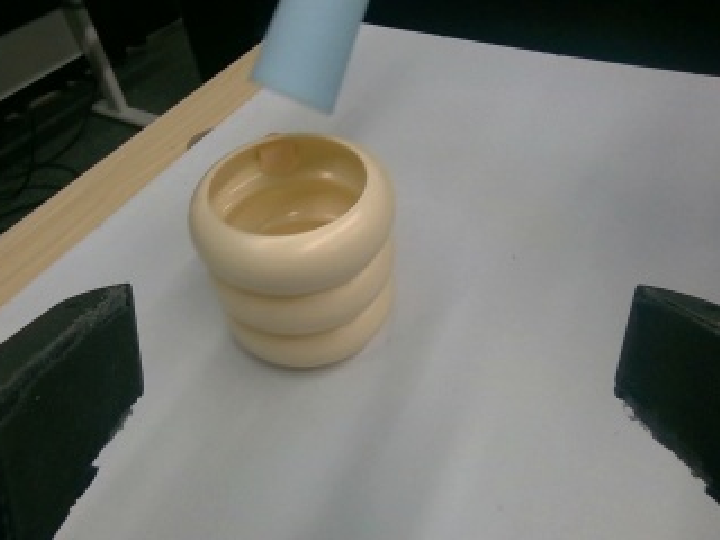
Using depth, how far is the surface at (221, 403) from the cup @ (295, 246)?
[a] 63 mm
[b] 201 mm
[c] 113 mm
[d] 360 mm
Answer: [c]
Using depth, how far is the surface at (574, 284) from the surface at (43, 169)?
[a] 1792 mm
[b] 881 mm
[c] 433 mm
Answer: [a]
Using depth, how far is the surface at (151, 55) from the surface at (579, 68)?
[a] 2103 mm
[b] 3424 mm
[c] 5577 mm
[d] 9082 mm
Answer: [a]
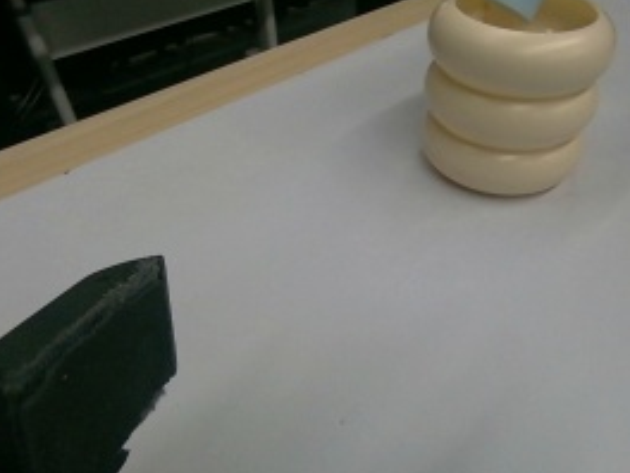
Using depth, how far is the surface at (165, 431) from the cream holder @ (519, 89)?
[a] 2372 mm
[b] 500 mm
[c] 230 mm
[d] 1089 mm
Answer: [c]
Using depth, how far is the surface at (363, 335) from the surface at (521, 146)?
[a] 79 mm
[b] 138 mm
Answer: [b]
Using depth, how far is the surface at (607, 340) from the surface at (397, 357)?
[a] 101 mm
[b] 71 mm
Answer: [a]
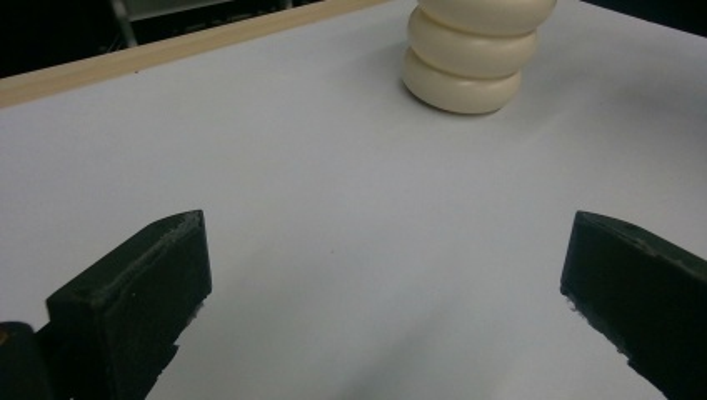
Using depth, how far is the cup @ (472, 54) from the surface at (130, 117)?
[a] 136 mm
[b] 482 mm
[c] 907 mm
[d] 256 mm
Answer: [d]
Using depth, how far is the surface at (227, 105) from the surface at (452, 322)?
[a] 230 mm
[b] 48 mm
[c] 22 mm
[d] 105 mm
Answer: [a]
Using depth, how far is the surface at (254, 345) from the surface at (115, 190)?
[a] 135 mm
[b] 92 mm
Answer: [a]
